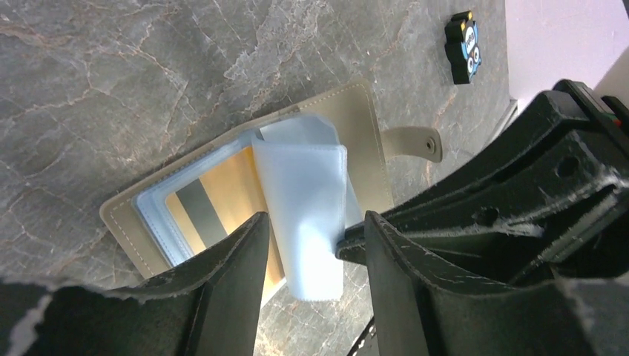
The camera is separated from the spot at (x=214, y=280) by 3.0in.
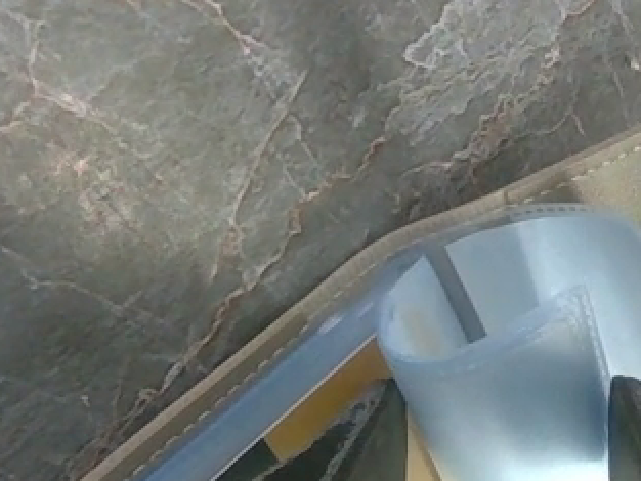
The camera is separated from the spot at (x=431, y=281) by 6.1in.
